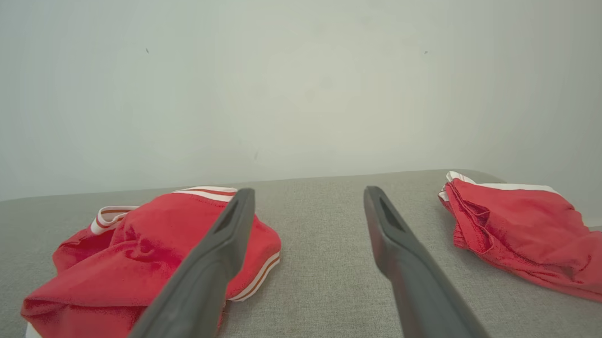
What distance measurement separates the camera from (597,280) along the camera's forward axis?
20.3cm

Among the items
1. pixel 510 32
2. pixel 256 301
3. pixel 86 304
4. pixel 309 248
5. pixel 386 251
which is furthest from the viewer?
pixel 510 32

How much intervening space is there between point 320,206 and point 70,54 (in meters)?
0.630

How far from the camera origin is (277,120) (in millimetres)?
629

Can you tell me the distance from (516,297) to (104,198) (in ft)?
2.019

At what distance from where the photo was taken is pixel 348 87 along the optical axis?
0.597 metres

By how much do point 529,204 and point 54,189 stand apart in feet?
3.279

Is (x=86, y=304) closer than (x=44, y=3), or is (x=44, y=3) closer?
(x=86, y=304)

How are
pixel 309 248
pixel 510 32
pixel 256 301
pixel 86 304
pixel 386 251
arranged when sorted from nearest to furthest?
pixel 386 251
pixel 86 304
pixel 256 301
pixel 309 248
pixel 510 32

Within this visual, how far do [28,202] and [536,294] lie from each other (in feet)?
2.577

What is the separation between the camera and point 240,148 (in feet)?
2.157

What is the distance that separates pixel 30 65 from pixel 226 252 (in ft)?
2.672

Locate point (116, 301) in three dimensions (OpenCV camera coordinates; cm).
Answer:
(-13.2, 9.5, 19.3)

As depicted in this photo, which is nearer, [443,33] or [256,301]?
[256,301]

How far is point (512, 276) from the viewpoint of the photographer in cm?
24.4

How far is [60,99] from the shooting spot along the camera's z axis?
0.637 m

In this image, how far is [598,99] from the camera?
22.40 inches

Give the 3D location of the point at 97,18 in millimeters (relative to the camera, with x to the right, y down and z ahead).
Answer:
(-407, -303, 576)

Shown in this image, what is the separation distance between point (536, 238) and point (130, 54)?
751 millimetres

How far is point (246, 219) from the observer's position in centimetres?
9.7

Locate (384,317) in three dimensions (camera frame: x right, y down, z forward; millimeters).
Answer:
(71, 128, 221)

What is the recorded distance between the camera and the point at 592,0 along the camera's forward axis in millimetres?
505
